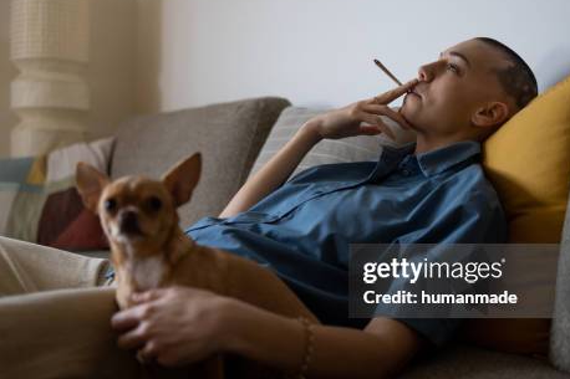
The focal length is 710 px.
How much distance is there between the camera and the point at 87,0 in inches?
118

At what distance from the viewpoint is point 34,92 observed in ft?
9.35

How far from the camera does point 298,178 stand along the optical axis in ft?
4.66

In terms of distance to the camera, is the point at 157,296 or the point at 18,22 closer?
the point at 157,296

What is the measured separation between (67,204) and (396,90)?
1441 millimetres

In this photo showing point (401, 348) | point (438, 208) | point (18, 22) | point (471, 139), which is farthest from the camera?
point (18, 22)

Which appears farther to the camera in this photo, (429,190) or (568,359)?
(429,190)

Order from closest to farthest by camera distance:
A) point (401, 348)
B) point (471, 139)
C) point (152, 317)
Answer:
point (152, 317) < point (401, 348) < point (471, 139)

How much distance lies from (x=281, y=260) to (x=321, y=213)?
13cm

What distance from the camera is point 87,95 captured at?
9.95 ft

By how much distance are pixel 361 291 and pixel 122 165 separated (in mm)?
1663

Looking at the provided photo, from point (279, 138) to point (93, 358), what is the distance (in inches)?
44.2

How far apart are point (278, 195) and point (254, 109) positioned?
2.60 ft

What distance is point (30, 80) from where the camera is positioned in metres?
2.88

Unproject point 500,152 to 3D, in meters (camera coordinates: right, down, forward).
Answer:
(0.37, -0.06, 1.22)

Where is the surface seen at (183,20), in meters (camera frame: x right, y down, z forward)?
(-0.44, -0.73, 3.04)

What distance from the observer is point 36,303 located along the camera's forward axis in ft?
2.64

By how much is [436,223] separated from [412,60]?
0.85 m

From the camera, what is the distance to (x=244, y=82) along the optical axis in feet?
8.66

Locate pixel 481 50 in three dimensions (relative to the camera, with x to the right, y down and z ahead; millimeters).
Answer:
(371, -264, 1342)

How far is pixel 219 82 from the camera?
2795 millimetres

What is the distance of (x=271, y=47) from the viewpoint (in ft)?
8.11

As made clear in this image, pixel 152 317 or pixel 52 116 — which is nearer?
pixel 152 317
